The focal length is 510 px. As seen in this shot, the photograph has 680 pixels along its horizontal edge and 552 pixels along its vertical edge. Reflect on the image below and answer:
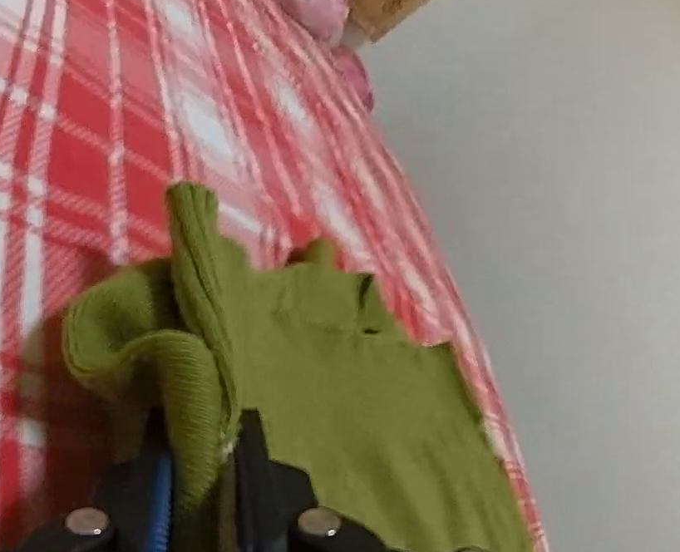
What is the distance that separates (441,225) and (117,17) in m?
1.69

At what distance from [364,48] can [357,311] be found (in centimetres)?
173.6

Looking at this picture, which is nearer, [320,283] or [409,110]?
[320,283]

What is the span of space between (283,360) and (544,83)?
1974 mm

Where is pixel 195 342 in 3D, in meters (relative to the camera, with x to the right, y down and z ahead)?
(-0.032, 0.015, 0.110)

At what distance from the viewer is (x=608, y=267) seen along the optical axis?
1523 mm

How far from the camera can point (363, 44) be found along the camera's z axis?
5.848 ft

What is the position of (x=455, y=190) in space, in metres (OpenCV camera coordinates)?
(0.452, -0.319, 1.897)

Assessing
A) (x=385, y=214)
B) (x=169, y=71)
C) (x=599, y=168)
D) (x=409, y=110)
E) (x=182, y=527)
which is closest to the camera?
(x=182, y=527)

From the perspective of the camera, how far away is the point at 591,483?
4.478ft

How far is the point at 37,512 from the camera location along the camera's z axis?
9.8 cm

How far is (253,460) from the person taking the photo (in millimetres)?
95

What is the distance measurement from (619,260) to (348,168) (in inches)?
51.54

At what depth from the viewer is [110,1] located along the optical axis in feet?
0.92

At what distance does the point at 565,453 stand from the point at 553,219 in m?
0.76

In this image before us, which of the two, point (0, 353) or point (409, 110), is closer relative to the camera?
point (0, 353)

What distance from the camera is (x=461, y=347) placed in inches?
25.56

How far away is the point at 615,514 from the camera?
131.1cm

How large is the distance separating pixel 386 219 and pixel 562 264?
1.21 meters

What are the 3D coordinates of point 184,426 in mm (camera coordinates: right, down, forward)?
(-31, 31, 98)

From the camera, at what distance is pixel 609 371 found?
1.44 m

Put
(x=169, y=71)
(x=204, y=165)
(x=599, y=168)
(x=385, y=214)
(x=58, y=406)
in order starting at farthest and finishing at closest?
1. (x=599, y=168)
2. (x=385, y=214)
3. (x=169, y=71)
4. (x=204, y=165)
5. (x=58, y=406)
